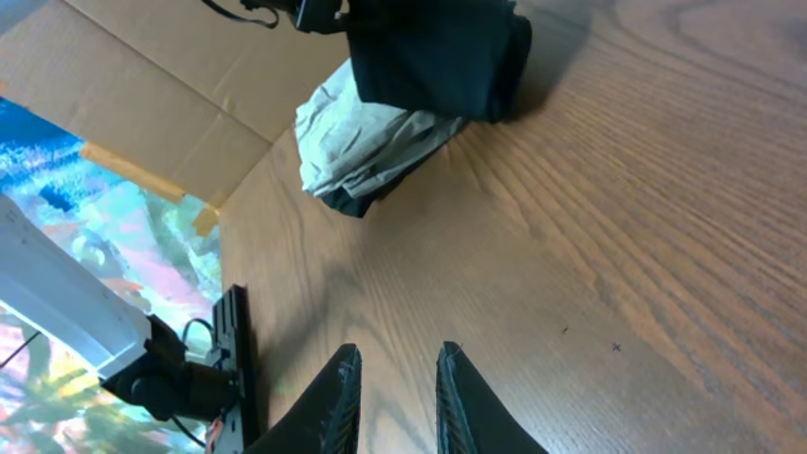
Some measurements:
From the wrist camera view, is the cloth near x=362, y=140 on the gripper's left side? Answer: yes
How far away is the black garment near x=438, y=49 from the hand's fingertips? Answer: 39.2 cm
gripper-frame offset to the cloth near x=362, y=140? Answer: left: 5.0 cm; down: 4.7 cm; forward: 44.1 cm
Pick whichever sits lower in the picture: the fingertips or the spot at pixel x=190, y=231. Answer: the fingertips
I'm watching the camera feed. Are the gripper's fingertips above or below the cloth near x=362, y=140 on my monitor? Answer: below
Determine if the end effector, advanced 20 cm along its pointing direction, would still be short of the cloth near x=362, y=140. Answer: yes
